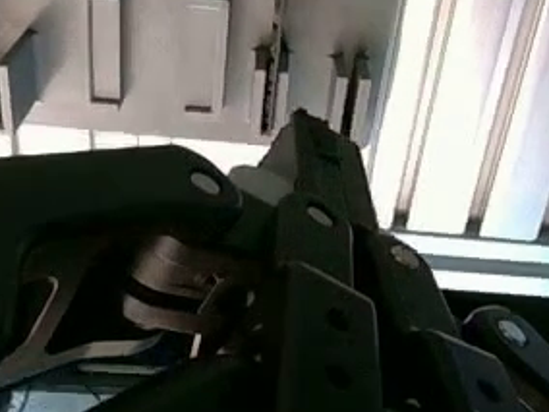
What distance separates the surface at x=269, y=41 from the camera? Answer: 0.349m
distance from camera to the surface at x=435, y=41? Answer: 0.355m
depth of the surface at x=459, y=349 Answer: 0.104m
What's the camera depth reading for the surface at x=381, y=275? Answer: 0.123m
